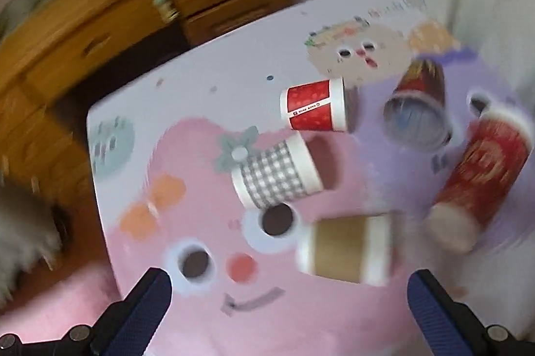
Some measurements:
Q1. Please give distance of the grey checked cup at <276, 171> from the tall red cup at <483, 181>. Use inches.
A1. 8.6in

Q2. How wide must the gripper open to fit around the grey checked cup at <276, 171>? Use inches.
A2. 2.4in

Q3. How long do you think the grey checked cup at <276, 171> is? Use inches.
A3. 3.5in

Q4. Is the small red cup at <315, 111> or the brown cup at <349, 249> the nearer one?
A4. the brown cup

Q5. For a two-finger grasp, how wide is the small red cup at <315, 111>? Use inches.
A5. 3.2in

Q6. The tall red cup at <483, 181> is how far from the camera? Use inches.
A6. 10.4in

